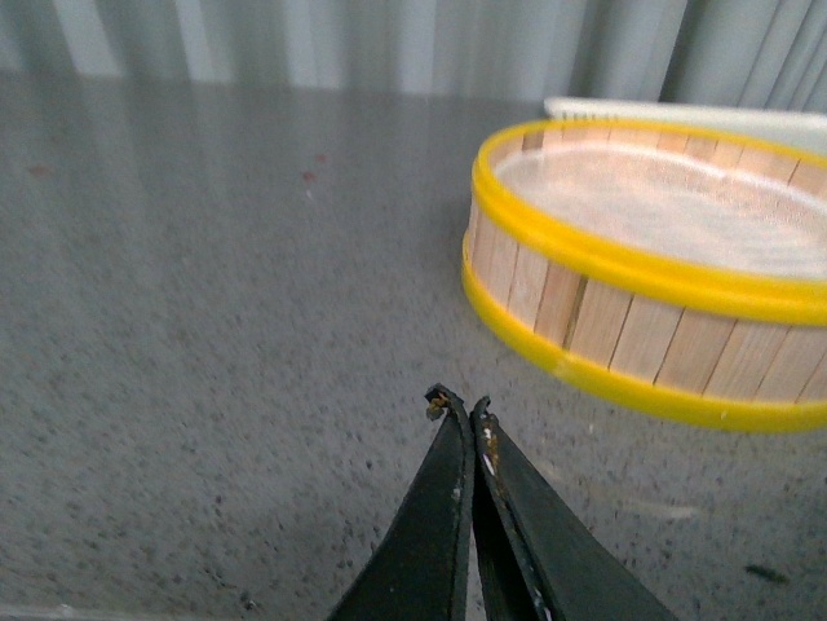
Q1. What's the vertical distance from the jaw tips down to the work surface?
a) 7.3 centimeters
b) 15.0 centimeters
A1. a

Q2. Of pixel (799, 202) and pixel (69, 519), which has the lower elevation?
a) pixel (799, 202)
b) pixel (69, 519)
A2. b

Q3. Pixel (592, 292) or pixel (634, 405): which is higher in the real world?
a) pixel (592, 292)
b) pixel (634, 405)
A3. a

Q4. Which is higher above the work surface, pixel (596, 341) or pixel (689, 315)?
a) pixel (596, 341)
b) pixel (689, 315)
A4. b

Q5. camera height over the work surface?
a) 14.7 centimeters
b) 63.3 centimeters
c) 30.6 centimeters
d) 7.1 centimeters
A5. a

